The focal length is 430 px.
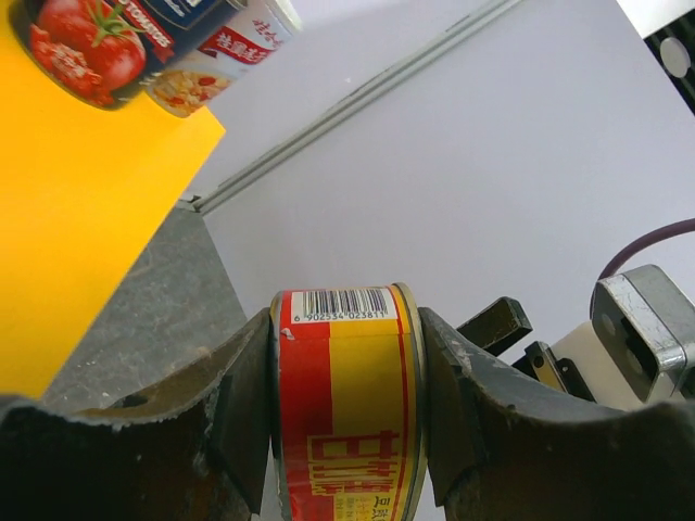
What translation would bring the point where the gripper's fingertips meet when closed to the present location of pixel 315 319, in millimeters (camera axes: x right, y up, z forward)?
(-9, 2, -28)

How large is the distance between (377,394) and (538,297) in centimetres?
75.9

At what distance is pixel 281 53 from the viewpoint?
67.7 centimetres

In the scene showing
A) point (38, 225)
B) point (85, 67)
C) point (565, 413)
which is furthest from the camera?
point (85, 67)

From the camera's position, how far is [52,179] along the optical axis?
200 millimetres

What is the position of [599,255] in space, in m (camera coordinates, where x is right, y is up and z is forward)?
(0.446, 0.008, 0.763)

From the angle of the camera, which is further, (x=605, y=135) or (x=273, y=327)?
(x=605, y=135)

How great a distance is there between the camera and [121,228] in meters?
0.22

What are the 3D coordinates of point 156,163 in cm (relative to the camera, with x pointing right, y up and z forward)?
(-13.3, 6.5, 28.4)

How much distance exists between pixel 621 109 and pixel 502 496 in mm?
891

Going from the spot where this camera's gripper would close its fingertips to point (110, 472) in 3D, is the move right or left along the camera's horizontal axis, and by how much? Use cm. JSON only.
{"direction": "left", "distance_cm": 2.5}

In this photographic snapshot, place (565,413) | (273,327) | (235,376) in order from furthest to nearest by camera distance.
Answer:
(273,327) > (235,376) > (565,413)

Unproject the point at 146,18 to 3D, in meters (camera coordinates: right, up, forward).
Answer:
(-0.110, 0.128, 0.222)

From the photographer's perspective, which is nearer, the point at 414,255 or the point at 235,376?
the point at 235,376

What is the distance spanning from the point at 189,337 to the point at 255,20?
0.59 meters

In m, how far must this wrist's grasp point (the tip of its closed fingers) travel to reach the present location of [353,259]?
0.76

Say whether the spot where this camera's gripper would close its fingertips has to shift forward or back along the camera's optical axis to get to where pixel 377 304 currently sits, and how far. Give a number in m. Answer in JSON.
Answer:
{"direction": "back", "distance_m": 0.021}

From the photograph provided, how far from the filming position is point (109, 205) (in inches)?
8.84

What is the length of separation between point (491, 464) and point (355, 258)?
84.3 centimetres

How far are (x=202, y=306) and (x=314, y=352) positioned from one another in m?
0.76

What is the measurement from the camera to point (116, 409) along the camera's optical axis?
0.07 meters

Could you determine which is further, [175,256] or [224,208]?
[224,208]

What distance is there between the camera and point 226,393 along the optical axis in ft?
0.26

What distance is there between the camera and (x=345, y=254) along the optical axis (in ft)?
3.00

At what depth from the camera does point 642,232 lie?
74.4 cm

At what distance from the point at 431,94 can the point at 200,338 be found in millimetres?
659

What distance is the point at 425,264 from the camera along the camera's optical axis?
860 millimetres
